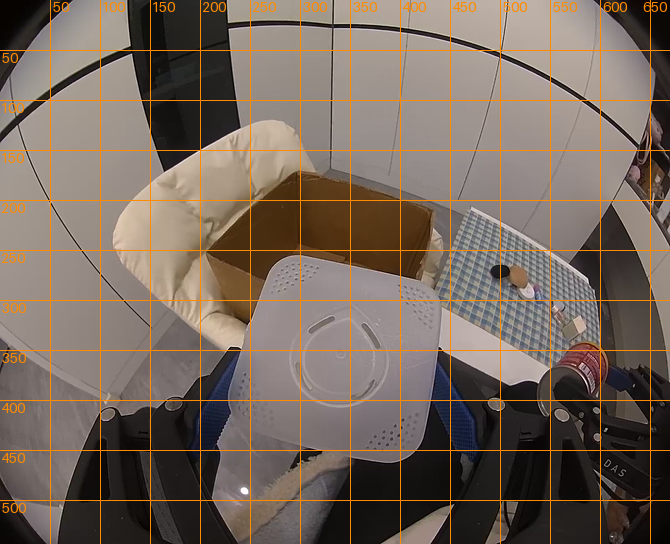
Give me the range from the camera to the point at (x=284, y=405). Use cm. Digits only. 9.2
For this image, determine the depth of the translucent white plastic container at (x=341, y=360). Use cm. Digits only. 9.8
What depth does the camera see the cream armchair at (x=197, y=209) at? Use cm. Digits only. 44.4
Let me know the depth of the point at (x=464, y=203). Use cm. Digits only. 137.7
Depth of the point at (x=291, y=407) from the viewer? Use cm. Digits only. 9.2
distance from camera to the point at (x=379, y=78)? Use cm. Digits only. 105.8
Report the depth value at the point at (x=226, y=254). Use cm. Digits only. 39.5
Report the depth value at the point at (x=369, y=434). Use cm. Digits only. 8.8
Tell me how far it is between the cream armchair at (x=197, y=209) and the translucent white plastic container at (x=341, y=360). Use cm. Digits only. 47.4
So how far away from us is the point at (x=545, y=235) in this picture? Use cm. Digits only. 117.3
